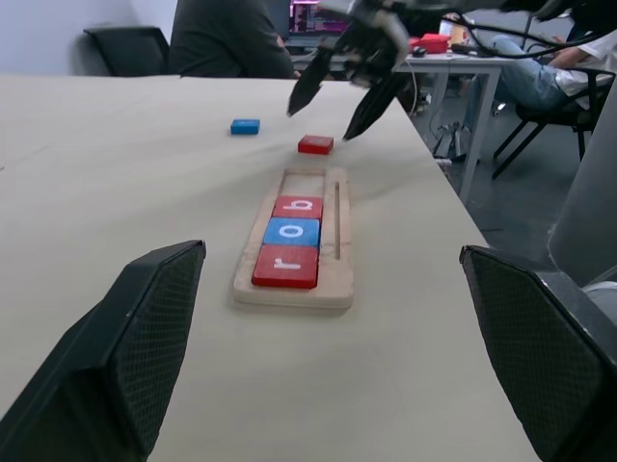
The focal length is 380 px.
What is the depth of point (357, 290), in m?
0.196
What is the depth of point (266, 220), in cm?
23.4
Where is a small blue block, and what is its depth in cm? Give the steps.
Position in the image: (241, 125)
Opposite edges: (230, 127), (259, 127)
Span in pixels = 259 − 230 = 29 px
True span ≈ 3.1 cm
Distance from the camera = focal length × true span / span in pixels = 380 × 3.1 / 29 = 40.6 cm
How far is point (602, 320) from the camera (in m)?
0.062
